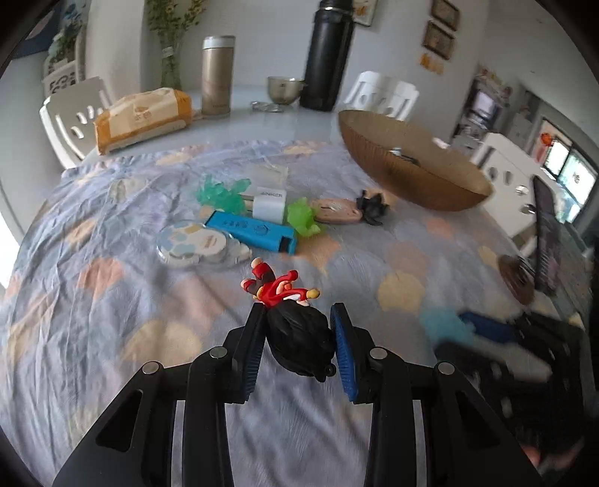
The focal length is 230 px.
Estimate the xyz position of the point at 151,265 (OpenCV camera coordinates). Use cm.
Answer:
(-11.8, 1.3, 16.0)

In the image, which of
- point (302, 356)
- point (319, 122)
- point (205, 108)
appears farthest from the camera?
point (319, 122)

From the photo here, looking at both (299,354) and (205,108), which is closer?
(299,354)

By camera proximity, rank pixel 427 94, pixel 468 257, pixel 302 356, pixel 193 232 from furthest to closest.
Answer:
pixel 427 94 → pixel 468 257 → pixel 193 232 → pixel 302 356

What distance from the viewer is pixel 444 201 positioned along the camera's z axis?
0.743 feet

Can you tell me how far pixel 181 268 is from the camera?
0.165 meters

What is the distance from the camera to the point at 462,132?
9.332ft

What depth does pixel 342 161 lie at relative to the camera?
1.106 feet

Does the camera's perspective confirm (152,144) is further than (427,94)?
No

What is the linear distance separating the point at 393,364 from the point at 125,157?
0.409 metres

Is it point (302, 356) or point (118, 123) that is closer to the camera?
point (302, 356)

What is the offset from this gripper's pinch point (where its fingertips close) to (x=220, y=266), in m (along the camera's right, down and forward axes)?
(-0.059, -0.022, 0.042)

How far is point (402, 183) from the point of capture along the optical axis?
0.232 meters

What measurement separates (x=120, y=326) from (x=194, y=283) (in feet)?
0.222

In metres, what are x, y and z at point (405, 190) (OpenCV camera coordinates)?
(0.128, -0.070, 0.244)

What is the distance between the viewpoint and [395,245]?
0.732 feet

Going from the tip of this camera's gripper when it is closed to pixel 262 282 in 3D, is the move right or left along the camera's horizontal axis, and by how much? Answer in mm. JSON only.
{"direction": "left", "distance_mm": 19}

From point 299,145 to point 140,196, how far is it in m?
0.256

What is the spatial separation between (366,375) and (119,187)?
0.312 meters

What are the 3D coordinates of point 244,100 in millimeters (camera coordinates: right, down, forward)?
(-153, -437, 560)

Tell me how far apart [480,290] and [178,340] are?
29.5cm

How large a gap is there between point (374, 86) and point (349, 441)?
1055mm

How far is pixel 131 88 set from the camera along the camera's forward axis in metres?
0.499

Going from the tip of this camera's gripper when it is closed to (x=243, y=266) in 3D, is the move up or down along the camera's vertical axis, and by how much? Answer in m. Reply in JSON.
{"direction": "up", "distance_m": 0.022}

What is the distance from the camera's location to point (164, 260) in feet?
0.511

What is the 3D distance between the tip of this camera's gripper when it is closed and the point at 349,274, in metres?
0.074

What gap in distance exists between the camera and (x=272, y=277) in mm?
131
